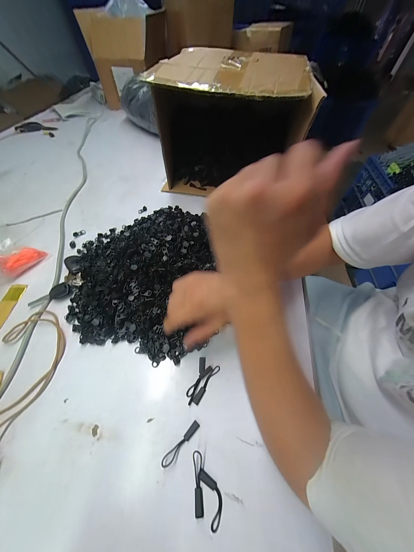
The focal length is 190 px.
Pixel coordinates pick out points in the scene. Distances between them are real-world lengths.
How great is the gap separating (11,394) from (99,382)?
0.127 metres

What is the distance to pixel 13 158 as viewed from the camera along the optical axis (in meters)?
0.689

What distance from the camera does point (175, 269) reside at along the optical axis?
0.368 metres

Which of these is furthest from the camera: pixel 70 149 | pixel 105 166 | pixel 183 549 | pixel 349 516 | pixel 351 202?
pixel 351 202

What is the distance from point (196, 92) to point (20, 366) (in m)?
0.586

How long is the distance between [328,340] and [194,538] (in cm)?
36.7

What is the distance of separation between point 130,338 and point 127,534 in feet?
0.708

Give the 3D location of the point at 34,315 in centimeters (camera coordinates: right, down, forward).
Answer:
(-31.7, 7.3, 34.0)

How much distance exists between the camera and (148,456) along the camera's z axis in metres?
0.241

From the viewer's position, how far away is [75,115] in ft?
2.974

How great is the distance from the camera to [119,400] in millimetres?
277

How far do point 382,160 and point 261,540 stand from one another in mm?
1840

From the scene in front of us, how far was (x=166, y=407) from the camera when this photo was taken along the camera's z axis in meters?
0.272

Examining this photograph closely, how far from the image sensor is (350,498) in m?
0.140

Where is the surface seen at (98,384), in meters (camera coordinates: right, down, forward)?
(-0.169, 0.169, 0.288)

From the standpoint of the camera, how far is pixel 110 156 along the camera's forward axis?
0.713 metres

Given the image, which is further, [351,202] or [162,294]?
[351,202]

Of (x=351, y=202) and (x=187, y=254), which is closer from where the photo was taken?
(x=187, y=254)

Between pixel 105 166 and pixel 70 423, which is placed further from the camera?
pixel 105 166

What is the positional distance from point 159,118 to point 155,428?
59.9 cm

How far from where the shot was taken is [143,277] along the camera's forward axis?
355 mm

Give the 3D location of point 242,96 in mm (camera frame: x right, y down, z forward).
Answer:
(68, -348, 358)

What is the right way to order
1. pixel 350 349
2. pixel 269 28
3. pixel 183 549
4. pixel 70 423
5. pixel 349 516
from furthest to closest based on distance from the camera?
pixel 269 28
pixel 350 349
pixel 70 423
pixel 183 549
pixel 349 516
